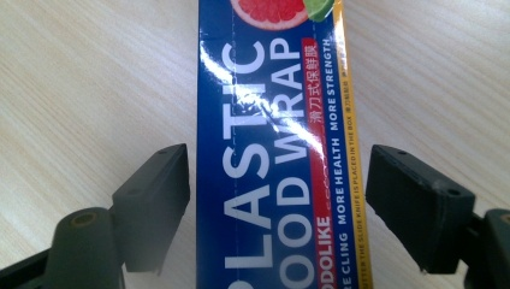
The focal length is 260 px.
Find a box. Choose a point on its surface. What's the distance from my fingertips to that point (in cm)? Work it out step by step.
Where the fingertips would meet: pixel (275, 159), depth: about 11.2 cm
Box: pixel (282, 237), depth: about 7.5 cm
Ahead = object depth - fingertip depth = 7.5 - 11.2 = -3.7 cm
Right of the fingertips: about -0.1 cm
Down from the fingertips: about 2.0 cm
Total distance = sqrt(ahead^2 + right^2 + down^2) = sqrt((-3.7)^2 + (-0.1)^2 + 2.0^2) = 4.2 cm
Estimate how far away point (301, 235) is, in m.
0.076
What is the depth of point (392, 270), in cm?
12.6
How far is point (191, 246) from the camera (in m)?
0.126
